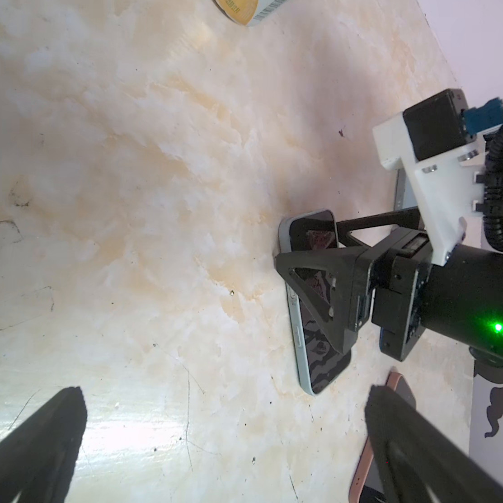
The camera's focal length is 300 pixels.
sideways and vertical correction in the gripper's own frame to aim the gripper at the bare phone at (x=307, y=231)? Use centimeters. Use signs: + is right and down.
(8, 3)
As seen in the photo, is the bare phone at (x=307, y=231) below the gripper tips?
no
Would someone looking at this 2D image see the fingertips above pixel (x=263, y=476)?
yes
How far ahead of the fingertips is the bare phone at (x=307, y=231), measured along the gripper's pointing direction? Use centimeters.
18
